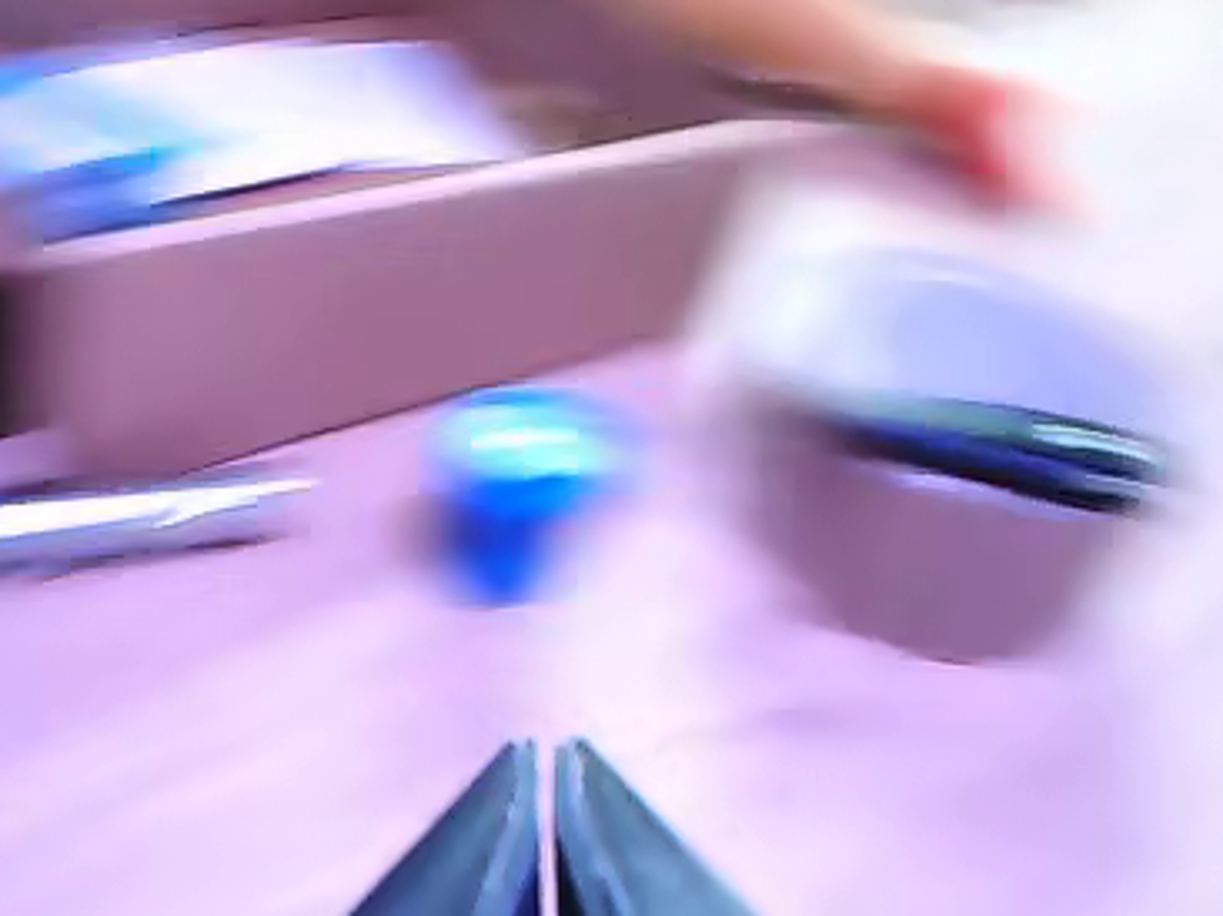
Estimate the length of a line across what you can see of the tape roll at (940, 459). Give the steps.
Actual size ≈ 7.6 cm
Edges: (824, 413), (1161, 480)
Size in pixels = √((1161 − 824)² + (480 − 413)²) = 344 px
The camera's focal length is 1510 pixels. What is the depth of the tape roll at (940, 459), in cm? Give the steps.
Distance = focal length × actual size ÷ size in pixels = 1510 × 7.6 ÷ 344 = 33.4 cm
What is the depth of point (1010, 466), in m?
0.326
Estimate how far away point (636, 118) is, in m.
0.462
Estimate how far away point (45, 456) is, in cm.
33.9
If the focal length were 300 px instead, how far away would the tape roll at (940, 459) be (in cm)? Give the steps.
Distance = focal length × actual size ÷ size in pixels = 300 × 7.6 ÷ 344 = 6.6 cm
